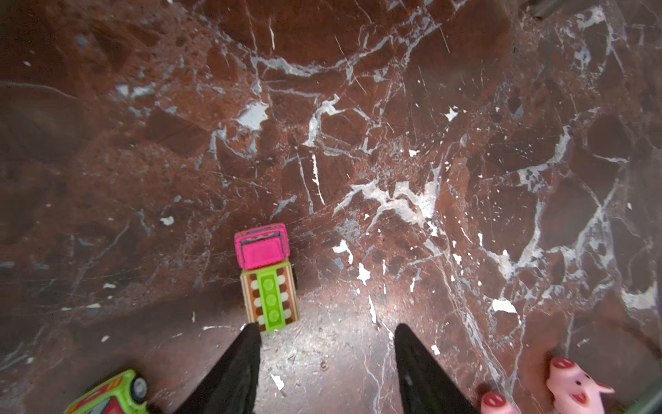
fingertips to the pink-and-green truck at column 267, row 276 (m) = 0.042
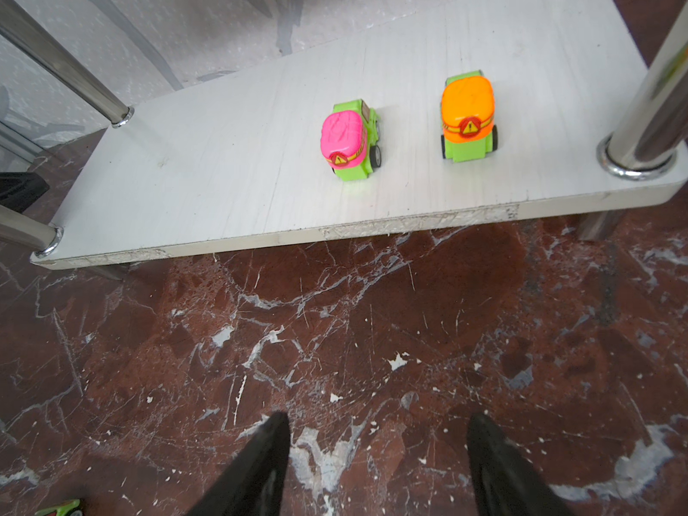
fingertips to the pink-topped car at column 350, row 138 (m) = 0.134
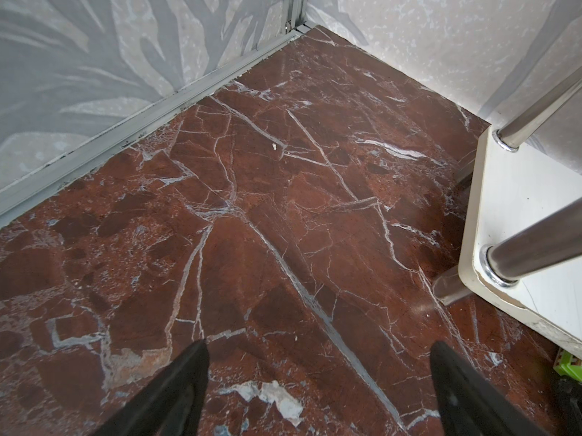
fingertips to the green-and-pink car at column 574, row 371 (m) = 0.259
